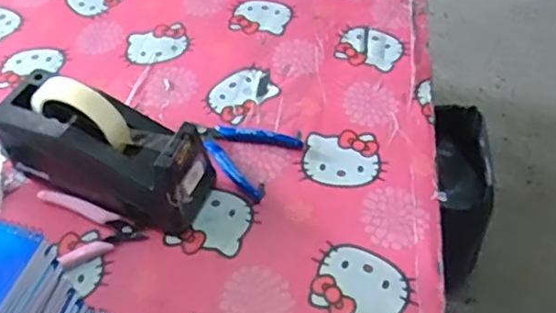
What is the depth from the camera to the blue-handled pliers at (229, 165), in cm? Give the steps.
Edge pixels: (191, 124), (303, 147)
Real span parallel to the image plane ~ 12.1 cm
Span in pixels = sqrt((303 - 191)**2 + (147 - 124)**2) = 114 px
Focal length ~ 600 px
Distance from the camera = focal length * real span / span in pixels = 600 * 12.1 / 114 = 63.7 cm
